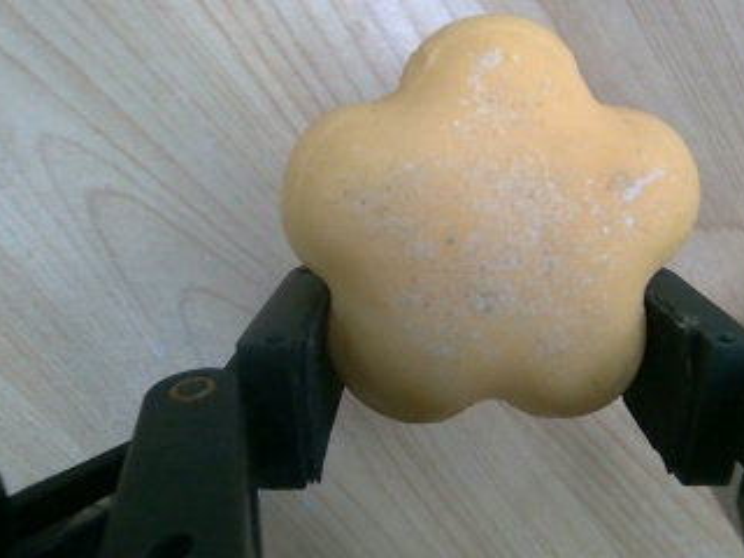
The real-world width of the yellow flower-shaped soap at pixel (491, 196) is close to 5.8 cm.
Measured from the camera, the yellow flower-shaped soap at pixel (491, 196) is 6.7 cm away.
